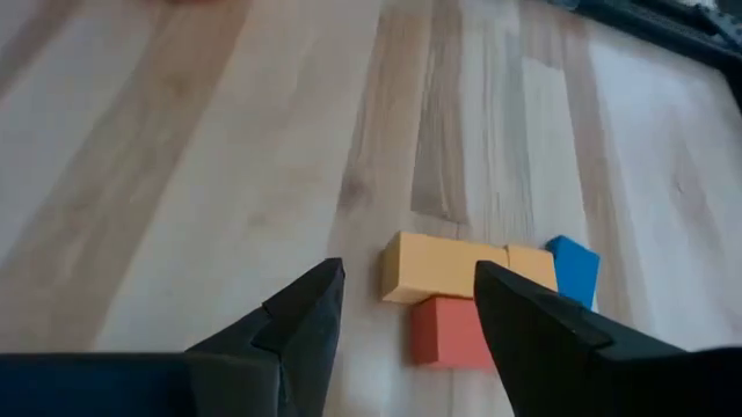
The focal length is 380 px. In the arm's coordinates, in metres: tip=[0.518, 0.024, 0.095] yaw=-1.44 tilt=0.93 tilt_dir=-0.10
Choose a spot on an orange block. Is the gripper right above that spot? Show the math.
Orange block: at (529, 261)
Spot straight below the gripper: (343, 340)
Error right in the picture ~ 0.090 m
Error up in the picture ~ 0.039 m
Picture right, in the arm's axes = (cos(yaw), sin(yaw)) = (cos(-1.44), sin(-1.44)) = (0.130, -0.991)
Picture up, in the arm's axes = (-sin(yaw), cos(yaw)) = (0.991, 0.130)
Move = error right * picture right + error up * picture up = 0.090 * (0.130, -0.991) + 0.039 * (0.991, 0.130) = (0.050, -0.084) m
Goal = tip + move = (0.518, 0.024) + (0.050, -0.084) = (0.568, -0.060) m
Length of the move = sqrt(0.050**2 + (-0.084)**2) = 0.098 m
Lined up (within 0.02 m)? 0.098 >= 0.02, so no
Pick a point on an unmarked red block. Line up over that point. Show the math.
Unmarked red block: at (449, 345)
Spot straight below the gripper: (343, 340)
Error right in the picture ~ 0.043 m
Error up in the picture ~ -0.006 m
Picture right, in the arm's axes = (cos(yaw), sin(yaw)) = (cos(-1.44), sin(-1.44)) = (0.130, -0.991)
Picture up, in the arm's axes = (-sin(yaw), cos(yaw)) = (0.991, 0.130)
Move = error right * picture right + error up * picture up = 0.043 * (0.130, -0.991) + (-0.006) * (0.991, 0.130) = (0.000, -0.043) m
Goal = tip + move = (0.518, 0.024) + (0.000, -0.043) = (0.518, -0.019) m
Length of the move = sqrt(0.000**2 + (-0.043)**2) = 0.043 m
Lined up to begin with (within 0.02 m)? 0.043 >= 0.02, so no
